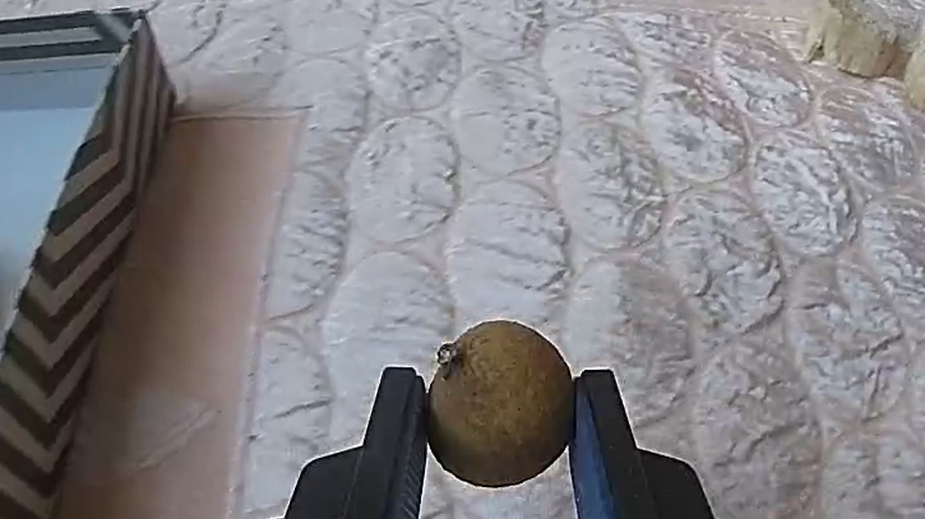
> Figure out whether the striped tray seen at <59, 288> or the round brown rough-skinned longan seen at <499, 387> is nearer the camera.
The round brown rough-skinned longan
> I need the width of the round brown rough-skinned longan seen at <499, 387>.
2.1 cm
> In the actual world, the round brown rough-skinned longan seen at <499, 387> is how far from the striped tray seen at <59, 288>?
10.6 cm
